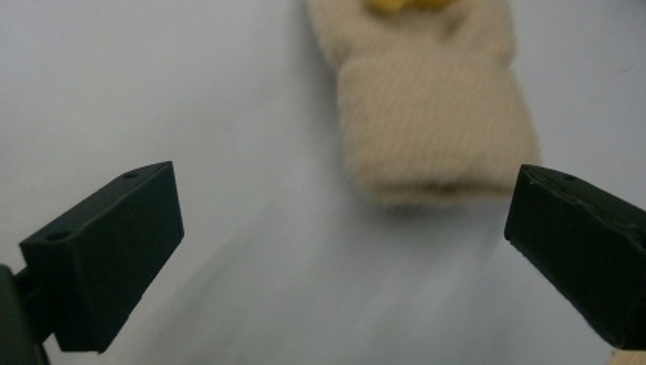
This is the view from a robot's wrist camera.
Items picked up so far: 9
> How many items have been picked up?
9 items have been picked up so far.
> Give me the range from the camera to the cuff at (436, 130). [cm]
11.0 cm.
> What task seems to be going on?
The gripper seems to be reaching toward a soft knitted item, perhaps to pick it up.
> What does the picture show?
A blurry beige knitted item with a yellow patch lies on a pale surface between two dark gripper fingers.
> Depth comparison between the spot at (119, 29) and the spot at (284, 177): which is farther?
The spot at (119, 29).
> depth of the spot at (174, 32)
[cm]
17.1 cm.
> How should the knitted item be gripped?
Gently, by its thick folded end.
